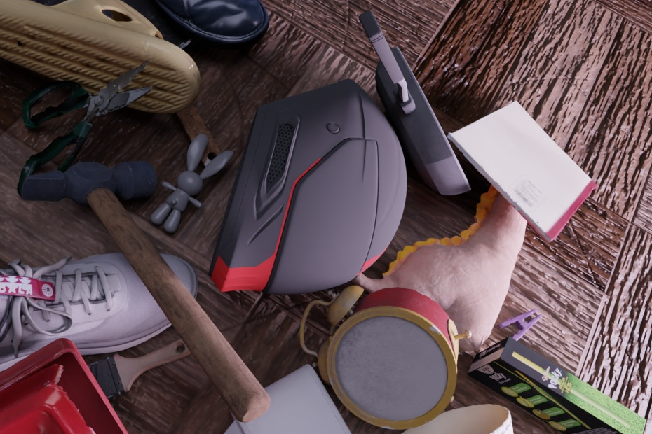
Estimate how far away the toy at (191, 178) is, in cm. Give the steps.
Opposite edges: (207, 137), (153, 224)
Physical size ≈ 11.0 cm
Apparent size = √((207 − 153)² + (224 − 137)²) = 102 px
Focal length ≈ 640 px
Distance = focal length × physical size / apparent size = 640 × 11.0 / 102 = 69.0 cm
